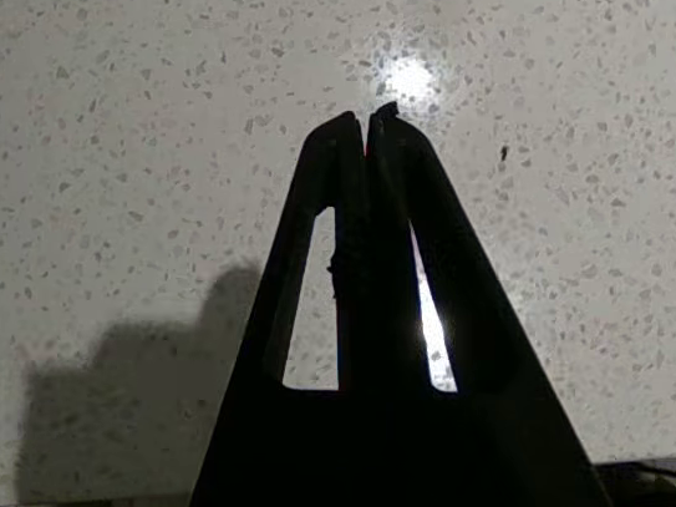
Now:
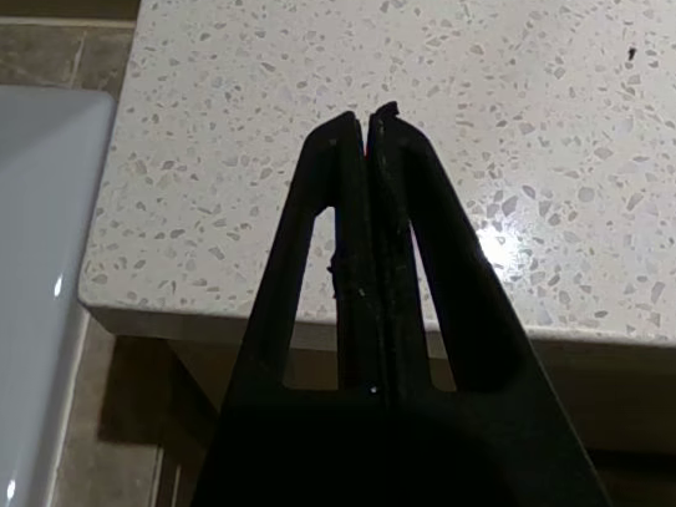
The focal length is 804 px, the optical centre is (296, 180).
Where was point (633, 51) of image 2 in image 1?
[505, 150]
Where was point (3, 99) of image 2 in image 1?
out of view
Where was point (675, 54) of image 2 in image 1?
[546, 148]
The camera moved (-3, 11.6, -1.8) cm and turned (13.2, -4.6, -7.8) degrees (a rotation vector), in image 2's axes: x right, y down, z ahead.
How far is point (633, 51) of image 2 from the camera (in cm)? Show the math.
In image 1: (505, 150)
Lens distortion: small
With the camera's turn undone = (505, 150) rotated by (-13.2, 4.6, 7.8) degrees = (571, 373)
Disparity in y = 373 − 51 = 322 px
Pixels from centre = 373 − 180 = 193 px
Depth = (focal length × move down − pixels from centre × move ahead) ÷ disparity = (804 × 11.6 − 193 × (-1.8)) ÷ 322 = (9326.4 − (-347.4)) ÷ 322 = 9673.8 ÷ 322 = 30.0 cm
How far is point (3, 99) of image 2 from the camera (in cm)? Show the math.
In image 1: out of view, so can't triangulate
Estimated depth ≈ 57.7 cm
